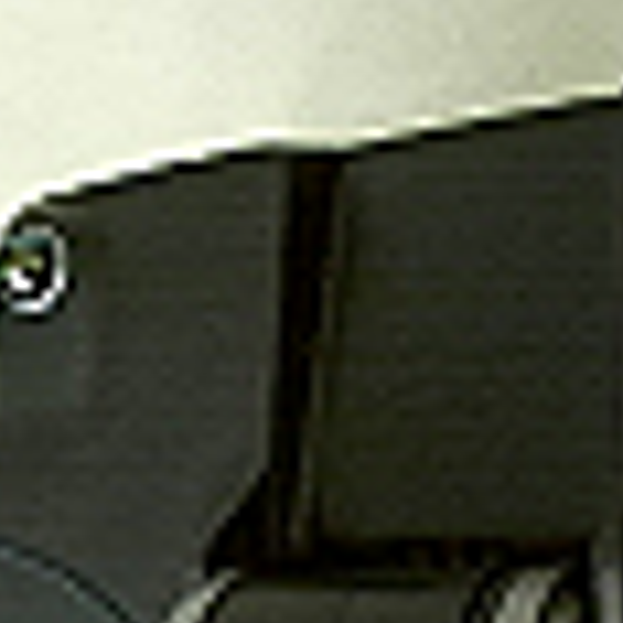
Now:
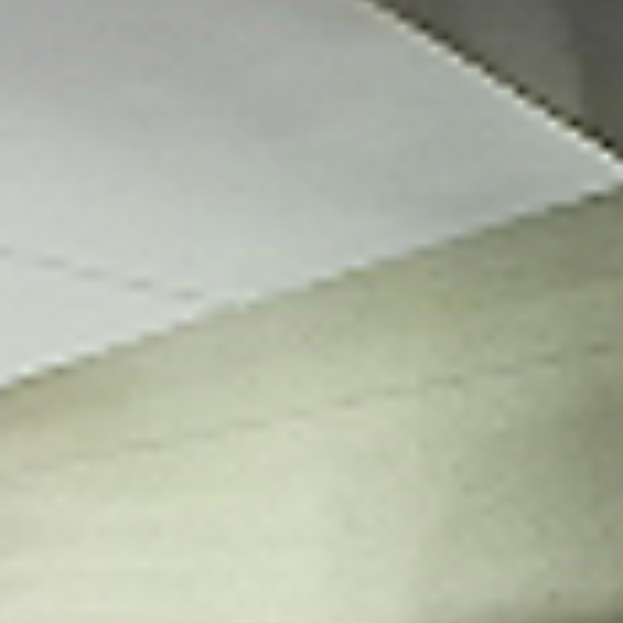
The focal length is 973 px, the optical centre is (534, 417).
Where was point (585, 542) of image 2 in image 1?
[493, 59]
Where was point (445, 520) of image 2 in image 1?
[337, 32]
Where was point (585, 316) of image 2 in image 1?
out of view
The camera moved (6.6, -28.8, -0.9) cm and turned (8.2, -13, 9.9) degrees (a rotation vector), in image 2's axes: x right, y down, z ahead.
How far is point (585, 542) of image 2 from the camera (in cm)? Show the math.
Match in image 1: (493, 59)
Lens distortion: small
Corrected for the turn = (493, 59) rotated by (-8.2, 13, -9.9) degrees = (664, 201)
Shift in y = 201 − 542 = -341 px
Pixels from centre = 201 − 417 = -216 px
Depth = (focal length × move down − pixels from centre × move ahead) / shift = (973 × (-28.8) − (-216) × (-0.9)) / (-341) = (-28022.4 − 194.4) / (-341) = -28216.8 / (-341) = 82.7 cm
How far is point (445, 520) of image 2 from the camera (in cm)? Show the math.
Match in image 1: (337, 32)
Lens distortion: small
Corrected for the turn = (337, 32) rotated by (-8.2, 13, -9.9) degrees = (516, 211)
Shift in y = 211 − 520 = -309 px
Pixels from centre = 211 − 417 = -206 px
Depth = (focal length × move down − pixels from centre × move ahead) / shift = (973 × (-28.8) − (-206) × (-0.9)) / (-309) = (-28022.4 − 185.4) / (-309) = -28207.8 / (-309) = 91.3 cm
